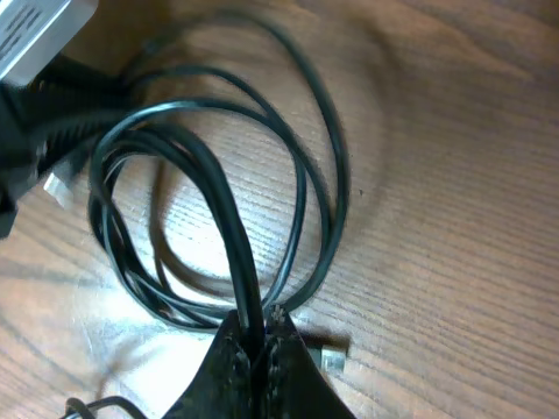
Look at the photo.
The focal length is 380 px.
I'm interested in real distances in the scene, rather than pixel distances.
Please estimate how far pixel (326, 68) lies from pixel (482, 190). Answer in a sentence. I get 9.5 centimetres.
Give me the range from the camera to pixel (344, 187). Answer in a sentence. I'd estimate 19.6 centimetres.
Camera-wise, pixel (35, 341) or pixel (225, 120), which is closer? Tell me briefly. Pixel (225, 120), by the look of it.
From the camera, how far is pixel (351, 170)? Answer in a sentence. Pixel (351, 170) sits about 19.4 centimetres away.
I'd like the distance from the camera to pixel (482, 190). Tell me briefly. Roughly 18.7 centimetres from the viewpoint.
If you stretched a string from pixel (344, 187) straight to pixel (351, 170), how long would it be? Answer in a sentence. The distance is about 0.9 centimetres.
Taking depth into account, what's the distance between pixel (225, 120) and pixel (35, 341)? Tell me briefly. About 19.5 centimetres apart.
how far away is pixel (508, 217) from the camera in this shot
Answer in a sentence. I'd estimate 18.7 centimetres.
